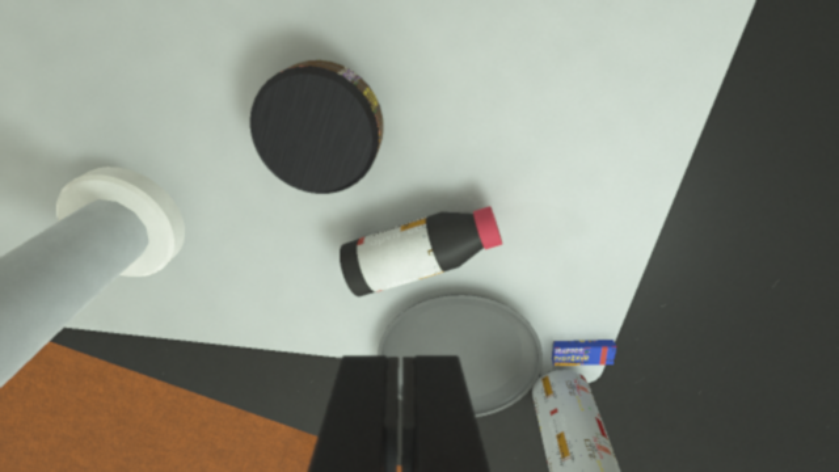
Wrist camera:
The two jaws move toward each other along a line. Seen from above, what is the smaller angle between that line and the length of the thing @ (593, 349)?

Around 6 degrees

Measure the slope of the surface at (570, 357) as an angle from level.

Around 0 degrees

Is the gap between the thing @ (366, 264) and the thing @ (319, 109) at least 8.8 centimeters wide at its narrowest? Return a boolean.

False

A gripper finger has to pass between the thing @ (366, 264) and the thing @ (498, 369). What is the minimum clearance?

Around 3.3 centimeters

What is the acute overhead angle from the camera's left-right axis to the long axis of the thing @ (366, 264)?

Around 21 degrees

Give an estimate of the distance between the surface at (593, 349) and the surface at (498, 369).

Around 8.7 centimeters

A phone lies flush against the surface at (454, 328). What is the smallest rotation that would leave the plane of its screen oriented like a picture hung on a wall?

Around 90 degrees

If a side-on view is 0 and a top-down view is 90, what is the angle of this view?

Around 61 degrees

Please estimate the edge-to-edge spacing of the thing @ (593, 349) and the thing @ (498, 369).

Around 1.1 centimeters

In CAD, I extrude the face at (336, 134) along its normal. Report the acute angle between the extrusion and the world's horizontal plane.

Around 90 degrees

